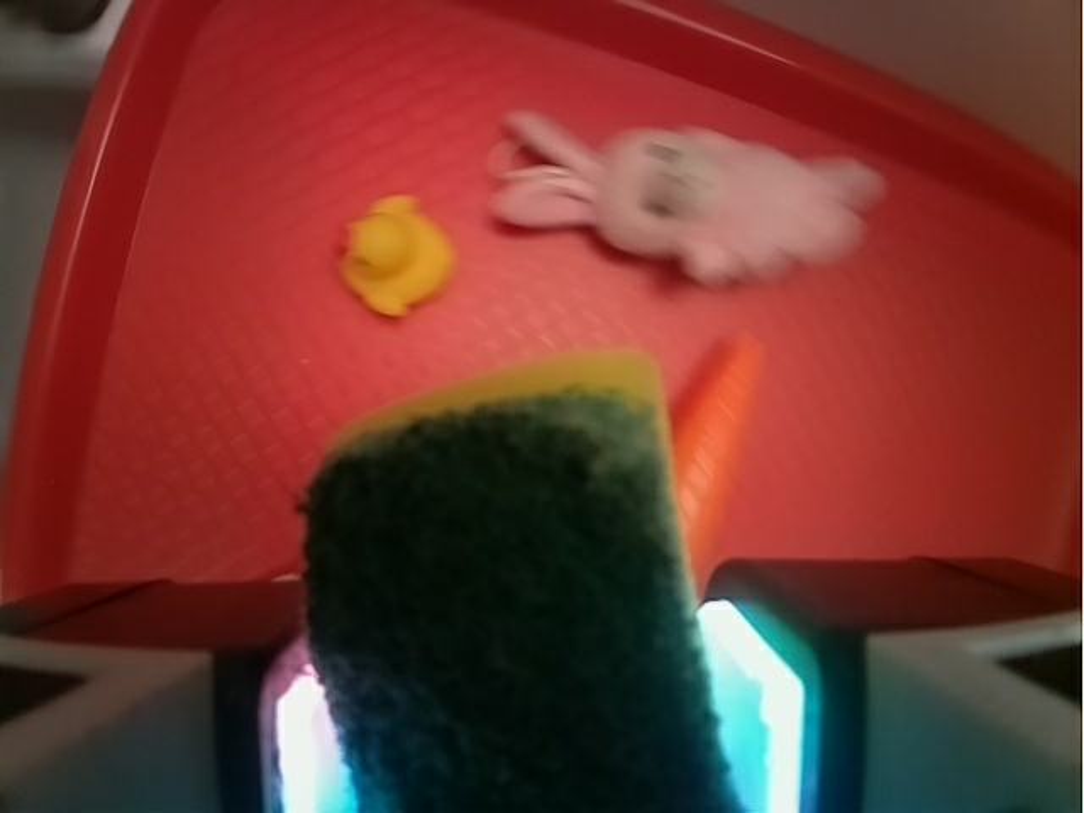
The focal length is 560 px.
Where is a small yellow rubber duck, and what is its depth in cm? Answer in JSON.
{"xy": [397, 263], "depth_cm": 17.2}
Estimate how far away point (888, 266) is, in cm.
20.8
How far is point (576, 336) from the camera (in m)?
0.197
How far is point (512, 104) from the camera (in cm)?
19.0
